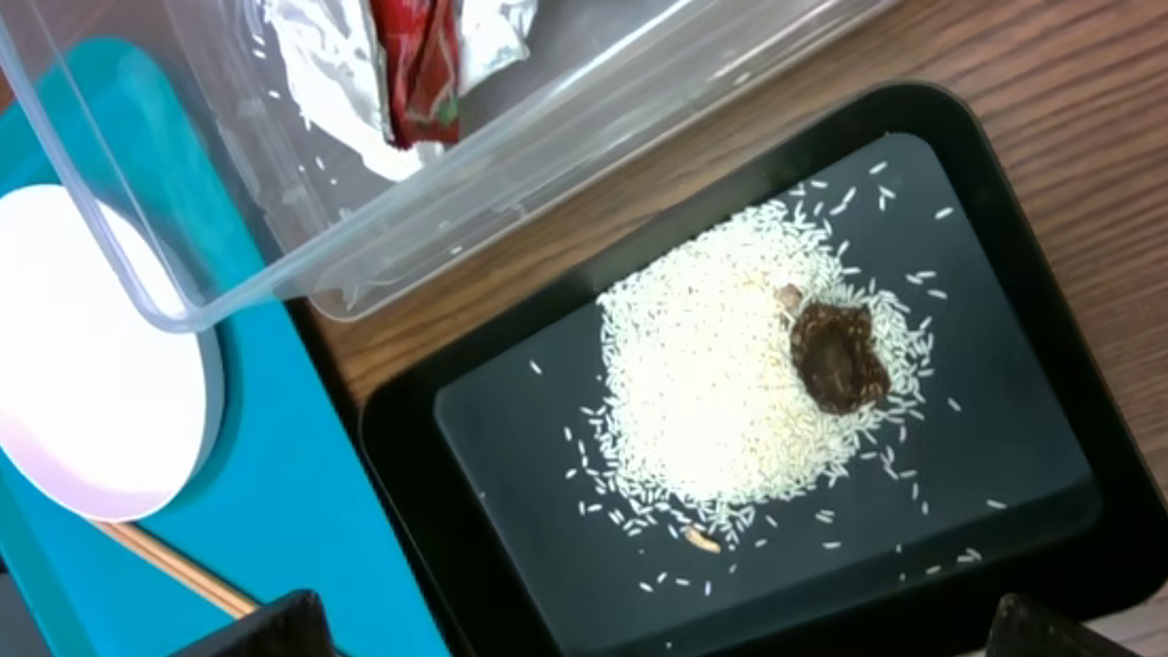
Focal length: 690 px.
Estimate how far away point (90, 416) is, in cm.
39.9
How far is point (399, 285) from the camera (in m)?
0.319
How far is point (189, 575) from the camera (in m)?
0.401
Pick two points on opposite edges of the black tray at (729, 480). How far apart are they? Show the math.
Actual size: about 27.9 cm
Endpoints: (454, 614), (1070, 315)
Size in pixels = sqrt((1070 - 454)^2 + (614 - 315)^2) = 685 px
